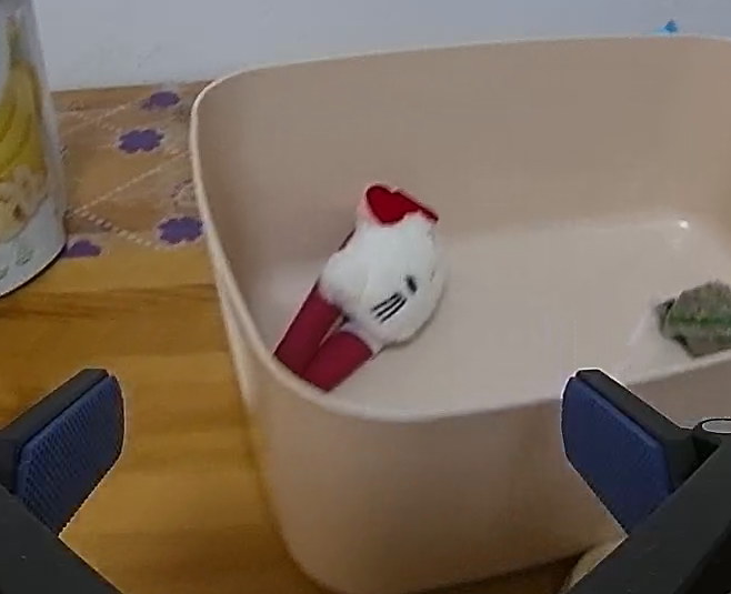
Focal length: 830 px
What depth does the camera see the red bow at (x=396, y=205) at, in centimetres? Format: JSON
Answer:
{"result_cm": 36.5}
How far into the scene is the surface at (x=506, y=61), counting from the camera, in centimetres? Format: JSON
Answer:
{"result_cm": 36.5}
What depth does the camera see the surface at (x=152, y=254) at, in centimetres? Format: JSON
Answer:
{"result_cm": 41.9}
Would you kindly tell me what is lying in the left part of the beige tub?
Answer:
It is a white plush toy with whiskers and dark red limbs.
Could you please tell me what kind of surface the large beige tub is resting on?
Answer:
A wooden surface
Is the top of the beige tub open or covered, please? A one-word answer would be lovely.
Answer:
Open
